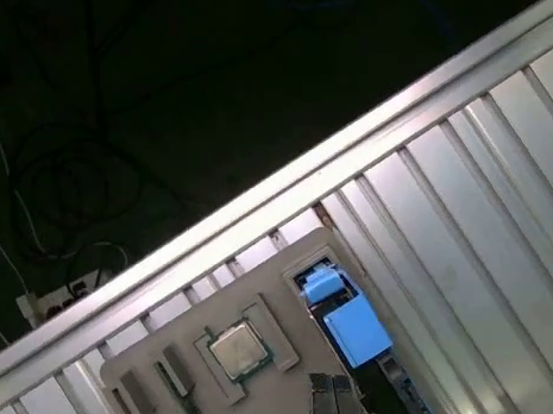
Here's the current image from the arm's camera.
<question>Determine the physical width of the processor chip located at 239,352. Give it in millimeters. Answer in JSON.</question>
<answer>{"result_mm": 35}</answer>
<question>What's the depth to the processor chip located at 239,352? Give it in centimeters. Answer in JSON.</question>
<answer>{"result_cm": 34.3}</answer>
